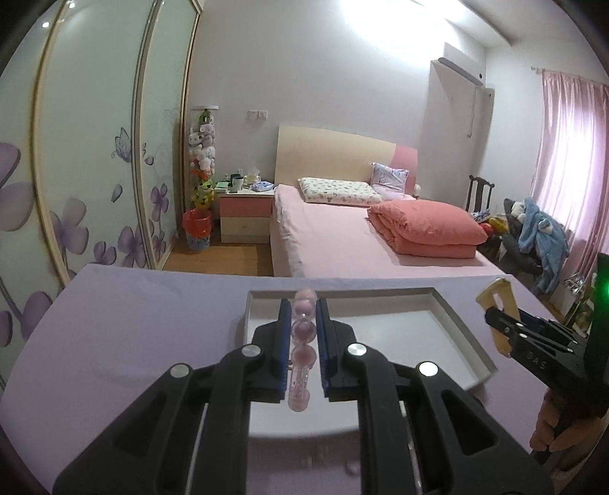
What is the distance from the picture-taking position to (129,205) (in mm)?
1067

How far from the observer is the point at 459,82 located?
183.6cm

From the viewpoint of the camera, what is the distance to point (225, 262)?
1750 mm

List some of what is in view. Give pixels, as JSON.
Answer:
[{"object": "pink bead bracelet", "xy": [303, 335]}]

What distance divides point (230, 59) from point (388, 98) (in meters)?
1.579

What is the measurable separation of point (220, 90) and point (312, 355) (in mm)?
2239

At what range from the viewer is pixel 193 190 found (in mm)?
1881

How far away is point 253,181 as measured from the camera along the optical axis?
6.426 feet

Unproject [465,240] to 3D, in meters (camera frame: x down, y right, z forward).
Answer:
(-0.052, 1.004, 1.198)

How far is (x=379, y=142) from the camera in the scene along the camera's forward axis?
6.767ft

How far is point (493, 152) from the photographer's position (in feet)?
6.809

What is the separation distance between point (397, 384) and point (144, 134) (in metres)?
1.613

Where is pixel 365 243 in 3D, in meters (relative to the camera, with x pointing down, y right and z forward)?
(-0.032, 0.352, 1.307)

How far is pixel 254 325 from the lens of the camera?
12.17 inches

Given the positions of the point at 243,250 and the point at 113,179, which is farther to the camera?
the point at 243,250

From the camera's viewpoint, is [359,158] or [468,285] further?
[359,158]

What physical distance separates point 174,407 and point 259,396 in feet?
0.087

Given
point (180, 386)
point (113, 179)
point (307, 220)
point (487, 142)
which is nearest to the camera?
point (180, 386)
